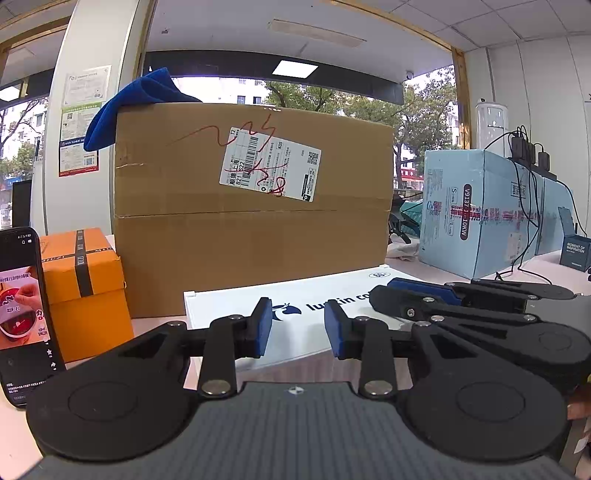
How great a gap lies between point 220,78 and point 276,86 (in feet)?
2.905

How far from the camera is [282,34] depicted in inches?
103.89

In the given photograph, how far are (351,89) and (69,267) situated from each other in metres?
4.376

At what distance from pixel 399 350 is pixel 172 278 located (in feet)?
1.022

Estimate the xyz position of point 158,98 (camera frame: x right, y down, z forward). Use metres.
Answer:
(-0.176, -0.182, 0.287)

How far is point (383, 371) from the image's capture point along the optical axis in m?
0.067

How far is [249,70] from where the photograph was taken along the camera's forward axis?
3.213m

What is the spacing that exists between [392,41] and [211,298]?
3.622 m

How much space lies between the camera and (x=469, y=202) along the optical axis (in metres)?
0.490

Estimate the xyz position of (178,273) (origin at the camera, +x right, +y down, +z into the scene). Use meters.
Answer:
(-0.152, 0.042, 0.332)

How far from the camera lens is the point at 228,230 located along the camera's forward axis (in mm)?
343

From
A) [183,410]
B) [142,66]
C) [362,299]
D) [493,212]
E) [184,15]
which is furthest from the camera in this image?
[184,15]

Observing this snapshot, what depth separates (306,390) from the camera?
0.198 ft

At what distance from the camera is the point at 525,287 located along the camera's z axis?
0.481ft

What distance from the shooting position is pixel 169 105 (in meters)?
0.287

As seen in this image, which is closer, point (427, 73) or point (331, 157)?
point (331, 157)

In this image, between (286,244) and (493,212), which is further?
(493,212)

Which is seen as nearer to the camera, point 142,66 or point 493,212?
point 493,212

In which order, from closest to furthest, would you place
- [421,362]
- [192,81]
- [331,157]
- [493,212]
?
[421,362], [331,157], [493,212], [192,81]

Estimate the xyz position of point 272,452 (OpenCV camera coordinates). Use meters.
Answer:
(-0.004, 0.040, 0.041)

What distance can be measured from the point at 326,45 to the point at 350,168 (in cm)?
348.5

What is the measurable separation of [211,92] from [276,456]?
4.040 metres

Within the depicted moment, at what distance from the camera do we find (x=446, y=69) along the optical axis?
293.9cm
